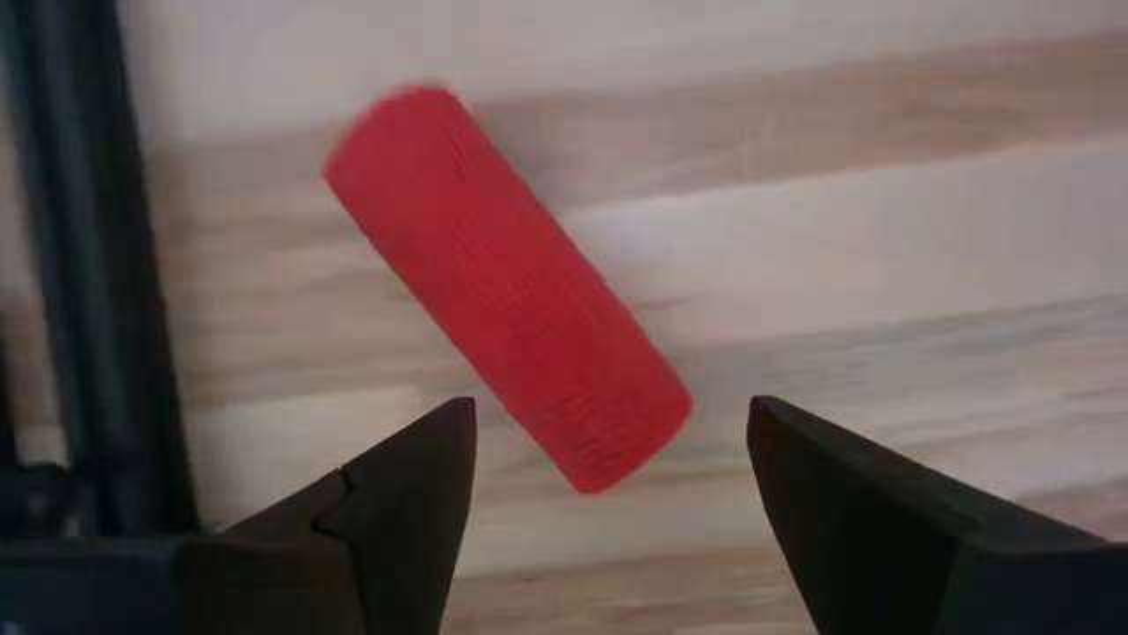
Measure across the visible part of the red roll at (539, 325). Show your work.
Real size ≈ 10.0 cm
Endpoints: (366, 112), (648, 460)
Size in pixels = √((648 − 366)² + (460 − 112)²) = 448 px
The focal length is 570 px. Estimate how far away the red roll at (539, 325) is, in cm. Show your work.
Depth = focal length × real size ÷ size in pixels = 570 × 10.0 ÷ 448 = 12.7 cm
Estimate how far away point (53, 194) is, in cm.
14.8
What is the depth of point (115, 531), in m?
0.149
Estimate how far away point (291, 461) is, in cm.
16.6
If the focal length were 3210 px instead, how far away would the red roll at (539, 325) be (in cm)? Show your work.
Depth = focal length × real size ÷ size in pixels = 3210 × 10.0 ÷ 448 = 71.7 cm
